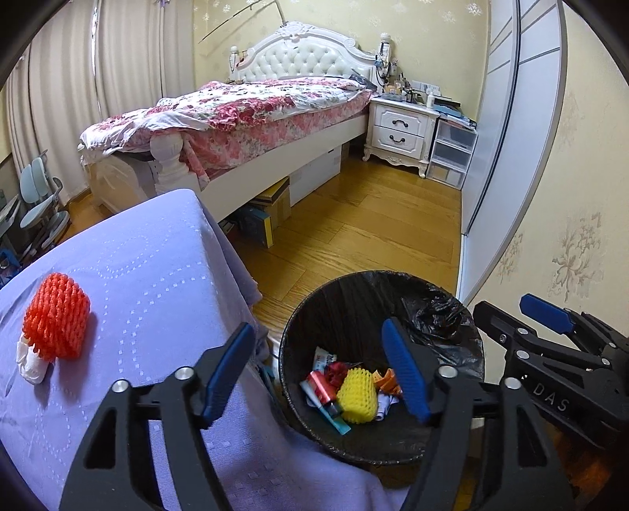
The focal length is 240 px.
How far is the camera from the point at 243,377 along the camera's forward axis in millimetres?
133

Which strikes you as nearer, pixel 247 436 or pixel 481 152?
pixel 247 436

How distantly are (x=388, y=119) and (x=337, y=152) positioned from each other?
53.4 centimetres

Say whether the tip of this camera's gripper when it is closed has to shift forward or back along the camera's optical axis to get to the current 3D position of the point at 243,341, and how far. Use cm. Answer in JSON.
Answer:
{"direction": "back", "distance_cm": 2.4}

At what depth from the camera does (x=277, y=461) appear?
9.7cm

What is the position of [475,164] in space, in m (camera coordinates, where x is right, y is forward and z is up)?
(1.079, 1.277, 0.678)

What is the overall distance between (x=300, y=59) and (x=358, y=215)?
1.852 meters

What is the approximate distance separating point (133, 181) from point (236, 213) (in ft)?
1.631

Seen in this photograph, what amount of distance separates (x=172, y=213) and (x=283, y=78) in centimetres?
247.6

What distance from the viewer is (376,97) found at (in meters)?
1.513

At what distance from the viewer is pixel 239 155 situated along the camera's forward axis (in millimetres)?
755

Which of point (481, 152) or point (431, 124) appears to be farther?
point (431, 124)

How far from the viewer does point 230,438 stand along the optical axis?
0.097 meters

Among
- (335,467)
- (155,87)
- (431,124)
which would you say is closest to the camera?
(335,467)

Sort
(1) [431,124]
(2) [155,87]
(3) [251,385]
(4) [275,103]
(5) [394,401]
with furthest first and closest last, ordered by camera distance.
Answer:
(2) [155,87]
(1) [431,124]
(4) [275,103]
(5) [394,401]
(3) [251,385]

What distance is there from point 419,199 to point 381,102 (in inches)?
31.50

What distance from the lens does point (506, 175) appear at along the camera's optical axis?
69.5 cm

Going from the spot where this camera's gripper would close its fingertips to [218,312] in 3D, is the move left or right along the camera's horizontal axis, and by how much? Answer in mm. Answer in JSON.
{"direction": "left", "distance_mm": 68}

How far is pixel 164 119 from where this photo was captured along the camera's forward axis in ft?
1.383

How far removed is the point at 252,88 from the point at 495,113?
5.074 ft

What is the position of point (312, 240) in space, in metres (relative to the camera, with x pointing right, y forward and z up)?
(-0.018, 1.133, 0.113)

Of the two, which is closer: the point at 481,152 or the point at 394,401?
the point at 394,401

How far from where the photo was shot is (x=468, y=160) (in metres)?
1.468

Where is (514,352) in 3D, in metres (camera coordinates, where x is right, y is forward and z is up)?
(0.090, 0.077, -0.040)

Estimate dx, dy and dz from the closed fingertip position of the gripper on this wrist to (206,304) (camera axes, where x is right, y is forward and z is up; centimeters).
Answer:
(-7.8, 2.7, 0.6)

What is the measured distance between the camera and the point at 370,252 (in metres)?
1.088

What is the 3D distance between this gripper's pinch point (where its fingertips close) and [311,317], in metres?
0.203
